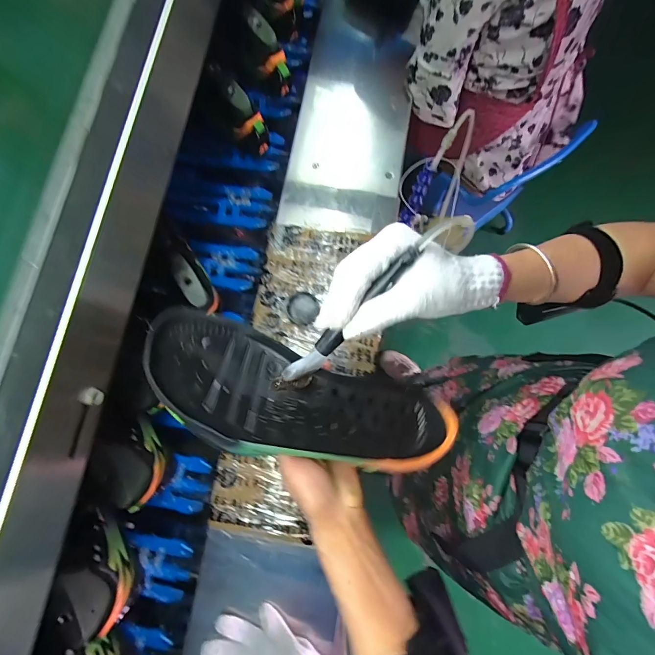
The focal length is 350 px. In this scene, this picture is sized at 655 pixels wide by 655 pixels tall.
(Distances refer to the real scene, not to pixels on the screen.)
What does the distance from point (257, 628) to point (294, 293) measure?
550 millimetres

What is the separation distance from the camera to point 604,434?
0.705 feet

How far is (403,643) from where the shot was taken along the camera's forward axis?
0.929 feet

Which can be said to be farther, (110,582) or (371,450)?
(110,582)

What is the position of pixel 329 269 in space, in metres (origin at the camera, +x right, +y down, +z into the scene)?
(0.003, -0.111, 0.681)

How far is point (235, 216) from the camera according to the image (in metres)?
0.749

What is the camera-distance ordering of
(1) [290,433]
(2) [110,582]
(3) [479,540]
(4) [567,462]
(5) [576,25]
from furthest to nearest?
(5) [576,25] → (2) [110,582] → (3) [479,540] → (1) [290,433] → (4) [567,462]

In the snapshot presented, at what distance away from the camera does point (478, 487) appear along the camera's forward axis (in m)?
0.375

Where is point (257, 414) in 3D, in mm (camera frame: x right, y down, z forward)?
(-63, 78, 316)

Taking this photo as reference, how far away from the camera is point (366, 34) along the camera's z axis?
920 millimetres

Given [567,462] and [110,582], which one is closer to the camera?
[567,462]

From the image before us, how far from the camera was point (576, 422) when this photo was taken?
0.799ft

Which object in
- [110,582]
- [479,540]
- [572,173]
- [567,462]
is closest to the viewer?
[567,462]

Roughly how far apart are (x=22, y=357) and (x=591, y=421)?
41.1cm

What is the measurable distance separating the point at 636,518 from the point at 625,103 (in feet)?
4.852

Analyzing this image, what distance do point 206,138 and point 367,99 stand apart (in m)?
0.623

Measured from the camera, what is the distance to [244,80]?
76.8 cm

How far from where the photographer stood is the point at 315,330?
2.142 feet

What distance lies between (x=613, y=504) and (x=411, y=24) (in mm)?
1074

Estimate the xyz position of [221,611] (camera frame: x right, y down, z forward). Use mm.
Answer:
(-172, 458, 567)

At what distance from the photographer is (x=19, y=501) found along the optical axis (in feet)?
1.809

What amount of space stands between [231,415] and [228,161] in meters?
0.664

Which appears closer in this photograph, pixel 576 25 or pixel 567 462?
pixel 567 462
